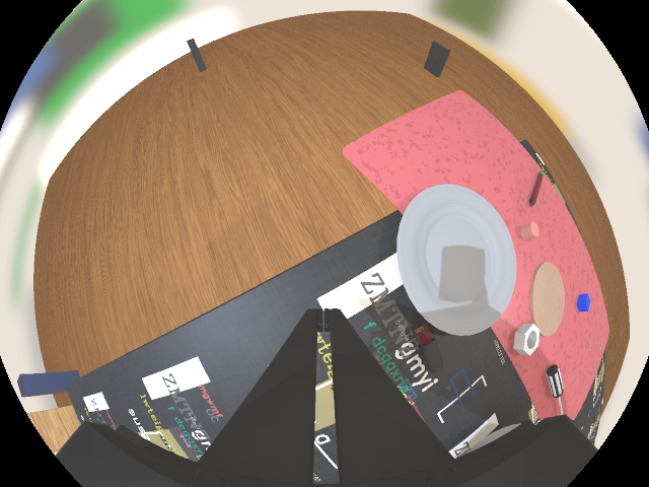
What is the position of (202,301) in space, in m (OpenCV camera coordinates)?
(-0.670, 0.320, 1.010)

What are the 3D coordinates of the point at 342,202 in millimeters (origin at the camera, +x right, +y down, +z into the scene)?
(98, -227, 1163)

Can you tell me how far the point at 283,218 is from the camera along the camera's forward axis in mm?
1138

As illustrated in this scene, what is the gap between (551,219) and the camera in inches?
7.69

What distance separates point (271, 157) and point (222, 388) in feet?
4.332

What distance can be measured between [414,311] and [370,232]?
0.082 m

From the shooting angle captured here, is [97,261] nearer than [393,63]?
Yes

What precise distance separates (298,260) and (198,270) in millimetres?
588

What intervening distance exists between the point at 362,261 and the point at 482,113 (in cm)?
34.7

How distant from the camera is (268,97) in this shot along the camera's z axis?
144.6 cm

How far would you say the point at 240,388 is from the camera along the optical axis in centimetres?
15.1

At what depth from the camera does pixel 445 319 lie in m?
0.154

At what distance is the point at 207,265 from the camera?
3.498 feet

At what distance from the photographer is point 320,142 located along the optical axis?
1287mm

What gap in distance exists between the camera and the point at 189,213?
115.6 centimetres

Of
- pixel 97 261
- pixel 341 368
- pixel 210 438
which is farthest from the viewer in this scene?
pixel 97 261

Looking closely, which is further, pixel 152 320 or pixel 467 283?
pixel 152 320

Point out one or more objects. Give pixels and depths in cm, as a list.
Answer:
- pen (536,188): 19.8 cm
- nut (522,339): 14.2 cm
- coaster (547,298): 16.0 cm
- plate (455,259): 17.7 cm
- plug (429,349): 14.8 cm
- cap (529,231): 17.3 cm
